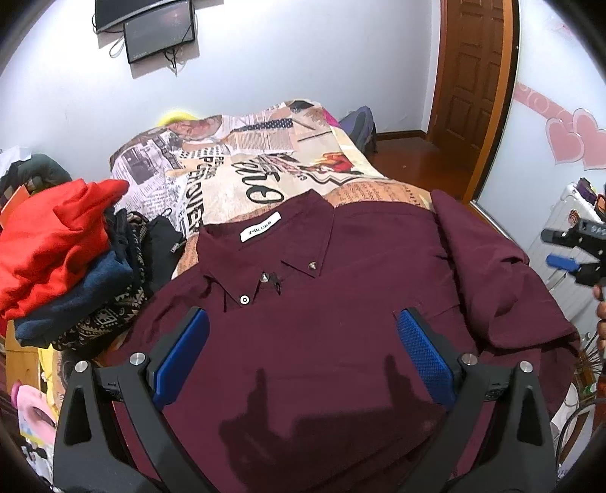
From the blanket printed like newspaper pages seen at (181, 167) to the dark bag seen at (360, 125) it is 119.3 cm.
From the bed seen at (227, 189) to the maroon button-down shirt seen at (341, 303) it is 27.6 cm.
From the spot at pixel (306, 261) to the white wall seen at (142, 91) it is 142.0 cm.
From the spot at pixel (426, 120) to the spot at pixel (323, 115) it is 167.8 cm.
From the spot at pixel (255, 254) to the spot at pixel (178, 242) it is 14.8 cm.
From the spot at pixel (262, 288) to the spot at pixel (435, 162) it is 185.5 cm.
